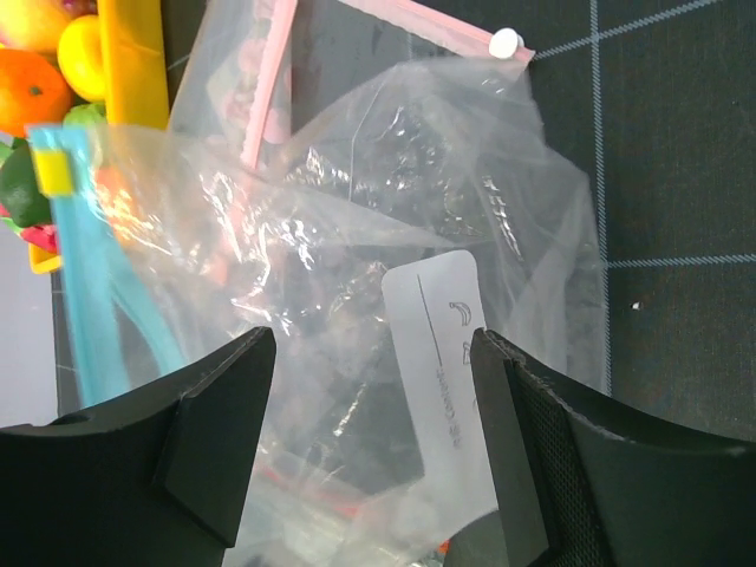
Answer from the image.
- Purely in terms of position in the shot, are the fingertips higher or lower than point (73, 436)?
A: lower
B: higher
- B
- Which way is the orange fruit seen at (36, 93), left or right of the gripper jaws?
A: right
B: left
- B
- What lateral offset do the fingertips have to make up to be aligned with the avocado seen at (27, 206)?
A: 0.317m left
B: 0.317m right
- A
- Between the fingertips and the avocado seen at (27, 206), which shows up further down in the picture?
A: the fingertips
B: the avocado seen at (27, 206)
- A
